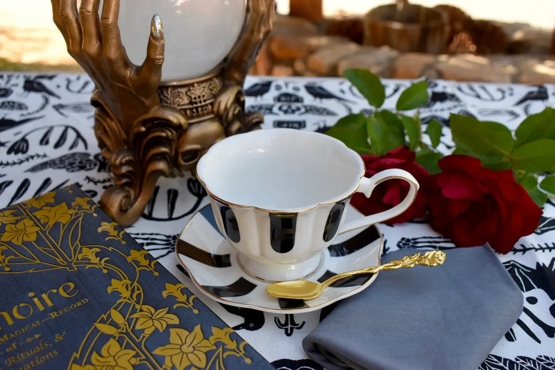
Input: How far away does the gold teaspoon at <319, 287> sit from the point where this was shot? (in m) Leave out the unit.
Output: 0.411
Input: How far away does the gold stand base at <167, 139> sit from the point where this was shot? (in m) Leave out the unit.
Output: 0.474
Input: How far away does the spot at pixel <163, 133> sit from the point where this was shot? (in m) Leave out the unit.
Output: 0.470
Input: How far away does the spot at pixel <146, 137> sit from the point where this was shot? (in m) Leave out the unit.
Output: 0.477
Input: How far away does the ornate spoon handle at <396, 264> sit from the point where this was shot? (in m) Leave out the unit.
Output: 0.422
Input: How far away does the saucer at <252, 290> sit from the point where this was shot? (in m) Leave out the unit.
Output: 0.417
